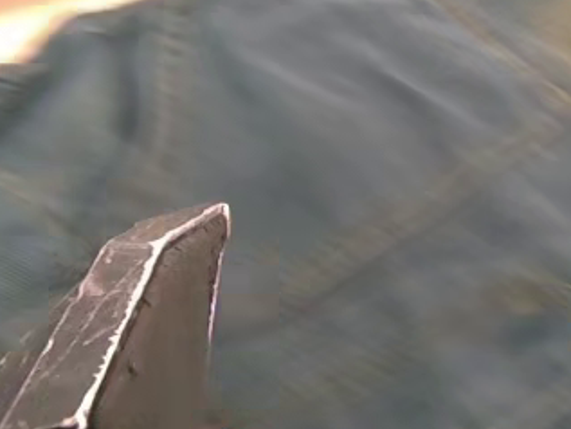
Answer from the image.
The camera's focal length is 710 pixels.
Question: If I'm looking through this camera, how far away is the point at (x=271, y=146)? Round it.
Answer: about 25 centimetres

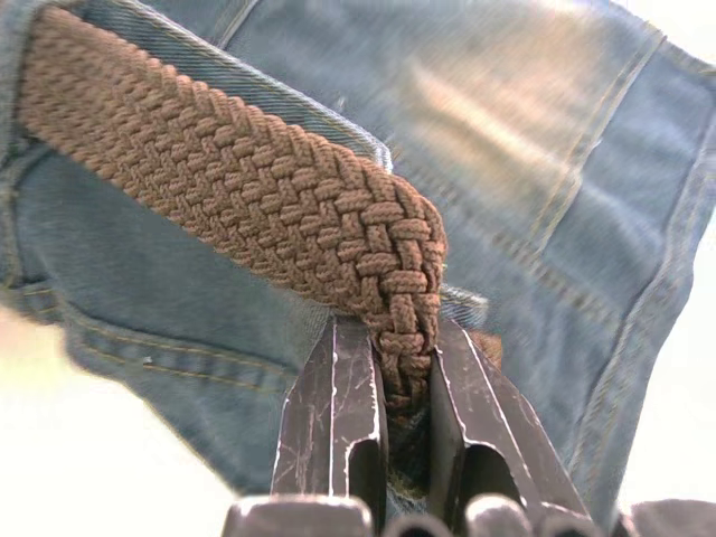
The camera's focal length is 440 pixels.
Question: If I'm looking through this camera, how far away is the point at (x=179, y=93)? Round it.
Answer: about 10 centimetres

